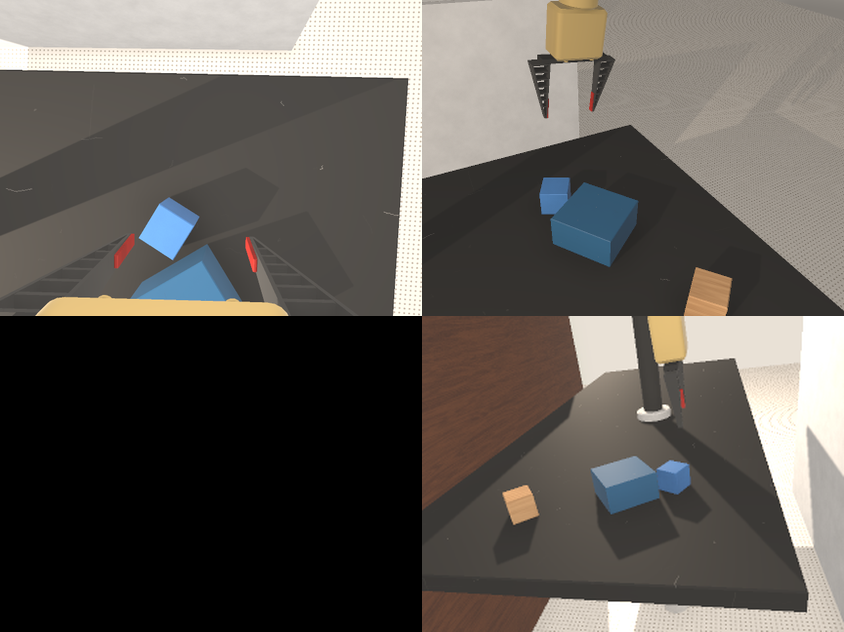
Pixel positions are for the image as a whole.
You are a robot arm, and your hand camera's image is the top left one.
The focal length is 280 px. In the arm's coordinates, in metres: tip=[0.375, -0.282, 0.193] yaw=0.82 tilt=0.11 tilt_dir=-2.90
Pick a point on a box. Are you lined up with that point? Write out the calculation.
Box: pixel (189, 280)
Where the gripper would land: (211, 200)
Gap right in the image ≈ -0.014 m
Gap up in the image ≈ -0.063 m
Image right, in the arm's axes = (cos(yaw), sin(yaw)) = (cos(0.82), sin(0.82)) = (0.682, 0.731)
Image up, in the arm's axes = (-sin(yaw), cos(yaw)) = (-0.731, 0.682)
Move = gap right × image right + gap up × image up = -0.014 × (0.682, 0.731) + (-0.063) × (-0.731, 0.682) = (0.037, -0.053) m
New position = tip + move = (0.375, -0.282) + (0.037, -0.053) = (0.412, -0.335) m
Distance to move = √(0.037² + (-0.053)²) = 0.065 m
Lined up (within 0.02 m)? 0.065 ≥ 0.02, so no
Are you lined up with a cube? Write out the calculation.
Cube: pixel (169, 227)
Where the gripper would land: (211, 200)
Gap right in the image ≈ -0.035 m
Gap up in the image ≈ -0.020 m
Image right, in the arm's axes = (cos(yaw), sin(yaw)) = (cos(0.82), sin(0.82)) = (0.682, 0.731)
Image up, in the arm's axes = (-sin(yaw), cos(yaw)) = (-0.731, 0.682)
Move = gap right × image right + gap up × image up = -0.035 × (0.682, 0.731) + (-0.020) × (-0.731, 0.682) = (-0.009, -0.039) m
New position = tip + move = (0.375, -0.282) + (-0.009, -0.039) = (0.366, -0.321) m
Distance to move = √((-0.009)² + (-0.039)²) = 0.040 m
Lined up (within 0.02 m)? 0.040 ≥ 0.02, so no
